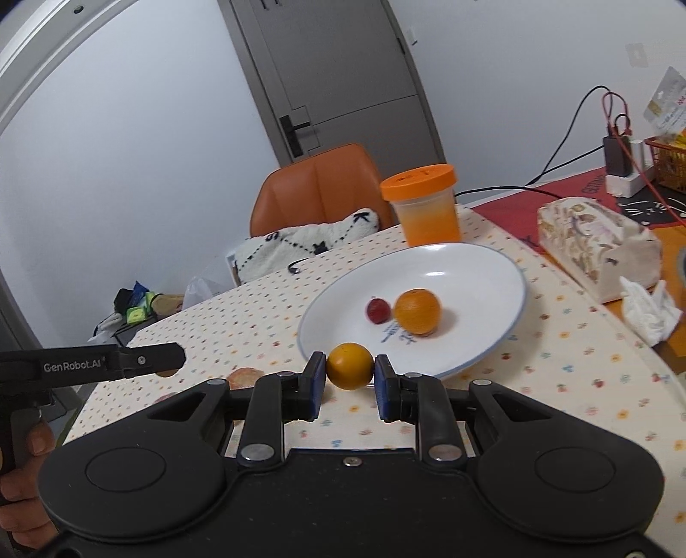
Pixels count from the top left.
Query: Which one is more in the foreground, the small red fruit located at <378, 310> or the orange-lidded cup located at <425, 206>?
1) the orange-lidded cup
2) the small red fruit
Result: 2
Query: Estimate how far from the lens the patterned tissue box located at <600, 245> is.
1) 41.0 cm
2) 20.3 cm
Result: 2
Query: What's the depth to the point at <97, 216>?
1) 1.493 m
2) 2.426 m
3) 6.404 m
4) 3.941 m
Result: 1
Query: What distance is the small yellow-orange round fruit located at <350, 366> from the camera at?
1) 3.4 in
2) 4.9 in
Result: 2
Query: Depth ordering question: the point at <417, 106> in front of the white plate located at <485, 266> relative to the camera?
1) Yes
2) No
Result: 2
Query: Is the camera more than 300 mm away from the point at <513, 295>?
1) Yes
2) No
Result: 2
